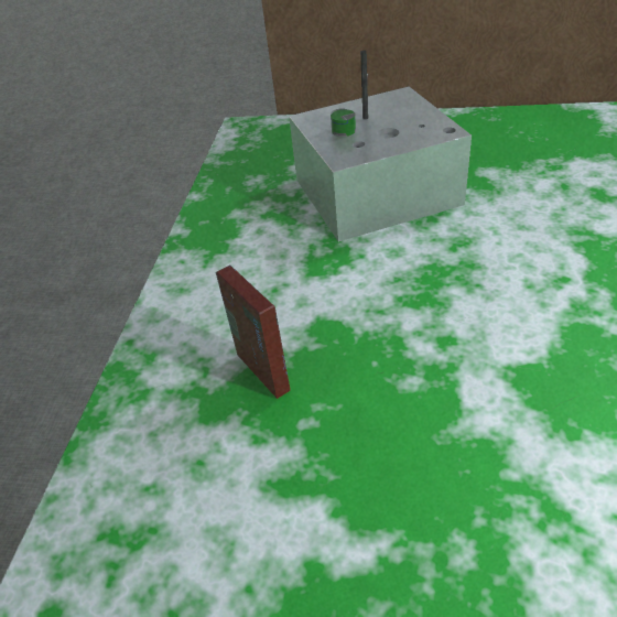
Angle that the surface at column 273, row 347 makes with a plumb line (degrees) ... 0
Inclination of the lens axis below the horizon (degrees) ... 43
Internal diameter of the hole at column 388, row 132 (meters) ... 0.018
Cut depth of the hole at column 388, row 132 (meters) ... 0.005
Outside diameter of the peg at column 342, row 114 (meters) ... 0.021
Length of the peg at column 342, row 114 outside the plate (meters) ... 0.014
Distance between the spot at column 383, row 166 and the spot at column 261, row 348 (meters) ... 0.196
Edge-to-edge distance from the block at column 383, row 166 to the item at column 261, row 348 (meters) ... 0.135
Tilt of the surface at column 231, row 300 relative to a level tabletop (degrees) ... 90
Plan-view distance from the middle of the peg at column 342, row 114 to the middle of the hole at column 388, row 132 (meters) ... 0.038
